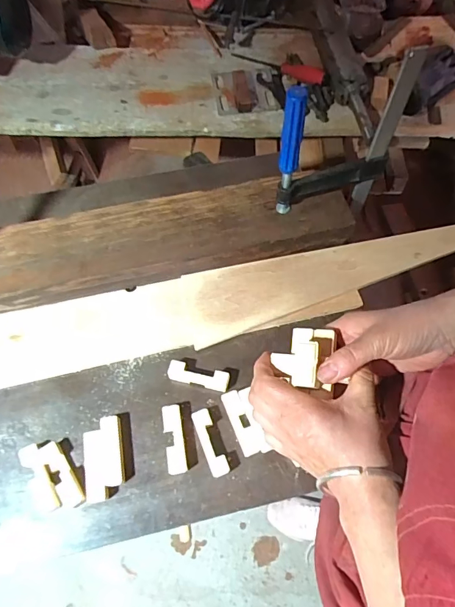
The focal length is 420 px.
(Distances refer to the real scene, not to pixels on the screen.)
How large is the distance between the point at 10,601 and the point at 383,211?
1.641 meters

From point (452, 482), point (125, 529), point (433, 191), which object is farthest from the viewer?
point (433, 191)

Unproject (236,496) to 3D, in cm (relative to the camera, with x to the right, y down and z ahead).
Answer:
(1.0, 22.5, 49.5)

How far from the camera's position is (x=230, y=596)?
1.089m

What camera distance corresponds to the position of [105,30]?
3.322ft

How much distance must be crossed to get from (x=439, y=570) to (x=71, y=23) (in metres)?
1.323

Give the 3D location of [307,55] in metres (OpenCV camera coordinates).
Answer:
(0.193, -0.597, 1.022)

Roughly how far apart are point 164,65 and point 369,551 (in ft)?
3.408

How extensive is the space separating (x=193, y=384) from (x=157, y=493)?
134 mm

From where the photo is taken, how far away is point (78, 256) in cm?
57.8

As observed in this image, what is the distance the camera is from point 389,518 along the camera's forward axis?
1.040 ft

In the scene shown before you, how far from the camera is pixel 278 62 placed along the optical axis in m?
1.001

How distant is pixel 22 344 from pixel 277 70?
31.87 inches

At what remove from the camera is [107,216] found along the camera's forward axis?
0.610m

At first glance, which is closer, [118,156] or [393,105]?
[393,105]

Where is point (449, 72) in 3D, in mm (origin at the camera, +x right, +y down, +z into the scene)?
(467, -486, 893)

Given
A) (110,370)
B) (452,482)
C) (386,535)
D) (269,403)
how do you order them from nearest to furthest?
1. (452,482)
2. (386,535)
3. (269,403)
4. (110,370)

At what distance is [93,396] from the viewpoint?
54.7 centimetres

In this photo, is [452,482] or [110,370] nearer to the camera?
[452,482]

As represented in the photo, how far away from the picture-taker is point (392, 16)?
100.3 cm

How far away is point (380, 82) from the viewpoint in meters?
0.950

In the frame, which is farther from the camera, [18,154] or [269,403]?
[18,154]

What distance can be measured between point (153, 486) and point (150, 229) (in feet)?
1.098
